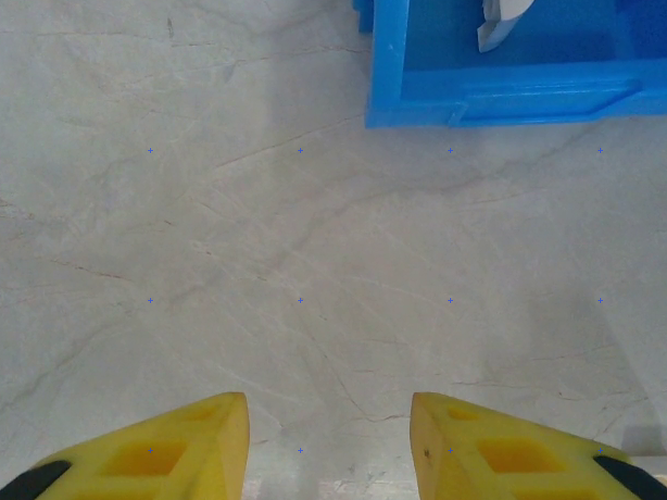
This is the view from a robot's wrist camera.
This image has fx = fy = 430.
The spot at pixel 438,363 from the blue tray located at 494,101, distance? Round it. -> 13 cm
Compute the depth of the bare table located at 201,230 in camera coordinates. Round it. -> 23 cm
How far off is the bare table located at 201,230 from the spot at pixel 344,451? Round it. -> 14 cm
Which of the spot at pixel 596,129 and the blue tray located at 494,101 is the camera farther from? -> the spot at pixel 596,129
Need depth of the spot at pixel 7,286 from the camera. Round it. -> 23 cm
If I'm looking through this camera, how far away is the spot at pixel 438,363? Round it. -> 23 cm
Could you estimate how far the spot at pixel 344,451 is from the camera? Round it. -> 23 cm
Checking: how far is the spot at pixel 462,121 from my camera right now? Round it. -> 20 cm
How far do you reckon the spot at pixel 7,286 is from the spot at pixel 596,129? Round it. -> 34 cm
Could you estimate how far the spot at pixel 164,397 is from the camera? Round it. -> 23 cm
